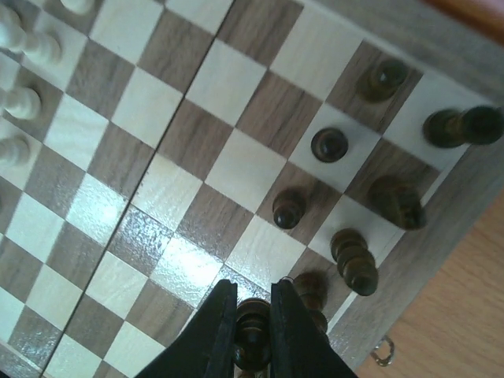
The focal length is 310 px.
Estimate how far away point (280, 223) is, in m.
0.12
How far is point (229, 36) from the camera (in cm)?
14.1
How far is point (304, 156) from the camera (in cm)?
14.3
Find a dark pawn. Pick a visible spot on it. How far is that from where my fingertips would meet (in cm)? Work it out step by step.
Where the fingertips would meet: pixel (255, 297), depth ≈ 9.5 cm
Dark pawn: pixel (449, 129), depth ≈ 11.7 cm
Forward = object depth − fingertip depth = 11.7 − 9.5 = 2.2 cm
Right of the fingertips ≈ 7.4 cm
Down from the fingertips ≈ -5.6 cm
Distance = √(forward² + right² + down²) = √(2.2² + 7.4² + (-5.6)²) = 9.5 cm
